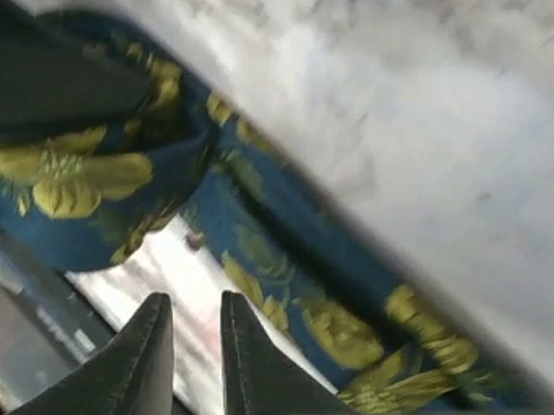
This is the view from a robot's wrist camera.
By how much does the camera's distance to the spot at pixel (196, 404) exceed its distance to the spot at pixel (7, 223) in inches? Round it. Reply in plain English.

About 6 inches.

By how much does the camera's distance to the spot at pixel (292, 144) exceed its distance to the spot at pixel (488, 31) in inches? Round it. Reply in plain English.

About 2 inches.

Any idea how far the spot at pixel (90, 74) is from the spot at pixel (538, 384) in inches? Round it. Reply in plain English.

Around 5 inches, point to point.

